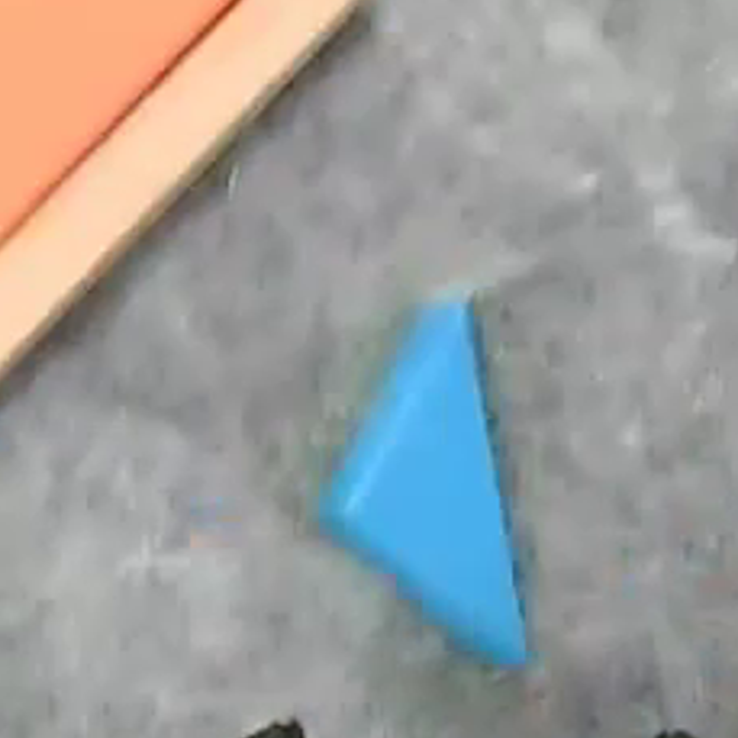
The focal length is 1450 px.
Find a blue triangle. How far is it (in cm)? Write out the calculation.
Pixel: (436, 488)
Edge pixels: (321, 507), (499, 477)
Span in pixels = √((499 − 321)² + (507 − 477)²) = 181 px
Real span ≈ 2.4 cm
Distance from the camera = focal length × real span ÷ span in pixels = 1450 × 2.4 ÷ 181 = 19.2 cm
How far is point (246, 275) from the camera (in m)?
0.187
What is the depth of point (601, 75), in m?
0.195
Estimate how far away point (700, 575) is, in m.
0.201
